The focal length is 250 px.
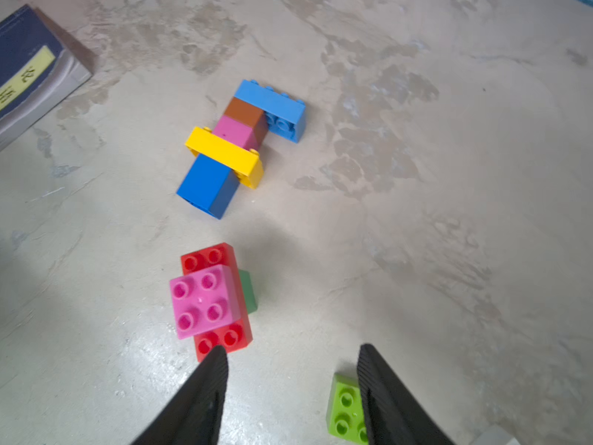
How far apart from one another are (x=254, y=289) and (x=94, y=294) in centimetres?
14.4

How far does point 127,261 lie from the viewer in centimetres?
22.8

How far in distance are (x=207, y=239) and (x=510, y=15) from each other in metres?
0.41

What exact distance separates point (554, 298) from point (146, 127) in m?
0.41

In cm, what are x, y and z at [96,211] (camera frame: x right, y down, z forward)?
(-19.5, -1.0, 23.9)

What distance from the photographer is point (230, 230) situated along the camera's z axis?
0.764 ft

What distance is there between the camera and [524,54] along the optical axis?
0.896 feet

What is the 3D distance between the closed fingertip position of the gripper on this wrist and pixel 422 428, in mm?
47

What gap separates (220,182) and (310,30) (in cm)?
20.6

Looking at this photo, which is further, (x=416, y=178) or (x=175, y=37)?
(x=175, y=37)

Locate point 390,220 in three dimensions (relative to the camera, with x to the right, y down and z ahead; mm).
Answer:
(86, -1, 233)

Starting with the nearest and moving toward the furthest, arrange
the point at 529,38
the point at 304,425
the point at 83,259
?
the point at 304,425 < the point at 83,259 < the point at 529,38

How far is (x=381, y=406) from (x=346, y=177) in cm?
19.3

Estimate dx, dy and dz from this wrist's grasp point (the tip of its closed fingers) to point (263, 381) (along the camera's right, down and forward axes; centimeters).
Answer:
(-2.6, 7.1, 11.0)

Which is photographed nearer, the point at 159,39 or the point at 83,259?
the point at 83,259

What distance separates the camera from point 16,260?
0.23 m

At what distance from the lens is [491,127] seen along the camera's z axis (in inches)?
9.97

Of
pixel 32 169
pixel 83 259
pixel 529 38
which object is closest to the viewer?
pixel 83 259

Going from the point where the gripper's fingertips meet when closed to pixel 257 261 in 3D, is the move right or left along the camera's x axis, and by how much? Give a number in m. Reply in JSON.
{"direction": "left", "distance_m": 0.035}

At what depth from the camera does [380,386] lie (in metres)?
0.07

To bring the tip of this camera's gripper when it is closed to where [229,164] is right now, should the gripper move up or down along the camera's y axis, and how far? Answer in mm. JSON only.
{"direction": "up", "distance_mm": 96}

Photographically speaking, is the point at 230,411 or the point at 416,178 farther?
the point at 416,178

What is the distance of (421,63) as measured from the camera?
27.2 centimetres

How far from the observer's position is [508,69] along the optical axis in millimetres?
269

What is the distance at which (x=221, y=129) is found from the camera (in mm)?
220

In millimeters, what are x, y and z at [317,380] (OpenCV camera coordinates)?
(17, 120, 205)

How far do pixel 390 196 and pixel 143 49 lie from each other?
0.31 m
